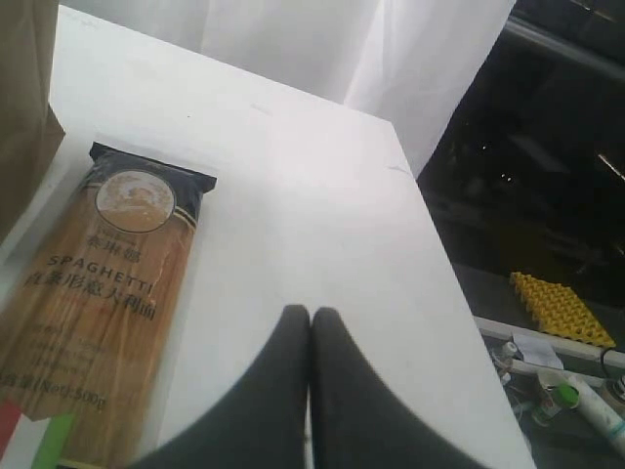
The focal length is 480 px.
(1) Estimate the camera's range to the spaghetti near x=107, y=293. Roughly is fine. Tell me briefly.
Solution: 28 centimetres from the camera.
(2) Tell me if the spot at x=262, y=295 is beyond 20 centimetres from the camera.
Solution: yes
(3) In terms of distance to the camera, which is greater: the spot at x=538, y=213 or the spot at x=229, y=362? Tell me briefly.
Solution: The spot at x=538, y=213 sits farther back.
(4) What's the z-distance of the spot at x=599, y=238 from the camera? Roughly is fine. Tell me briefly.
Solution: It's 217 centimetres away.
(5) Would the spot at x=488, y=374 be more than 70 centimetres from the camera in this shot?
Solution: no
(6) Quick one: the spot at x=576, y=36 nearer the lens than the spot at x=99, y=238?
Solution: no
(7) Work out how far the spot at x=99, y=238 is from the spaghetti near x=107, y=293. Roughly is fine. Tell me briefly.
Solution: 5 centimetres
